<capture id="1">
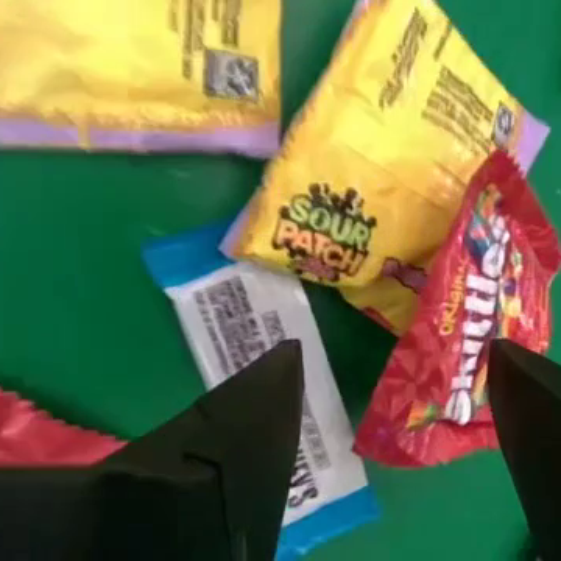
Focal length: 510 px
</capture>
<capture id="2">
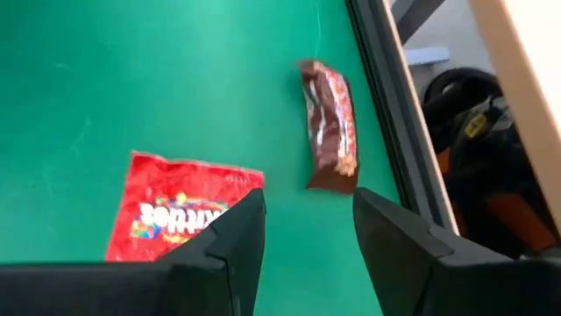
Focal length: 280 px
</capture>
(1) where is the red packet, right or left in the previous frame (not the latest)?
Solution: Right
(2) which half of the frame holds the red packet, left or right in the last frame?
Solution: Left
